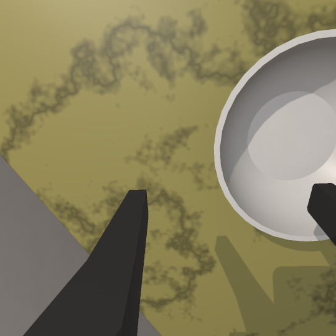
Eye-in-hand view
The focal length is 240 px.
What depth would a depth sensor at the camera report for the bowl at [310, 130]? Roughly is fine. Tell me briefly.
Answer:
147 mm from the camera.
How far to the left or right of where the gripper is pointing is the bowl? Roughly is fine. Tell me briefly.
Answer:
Around 64 mm to the right.
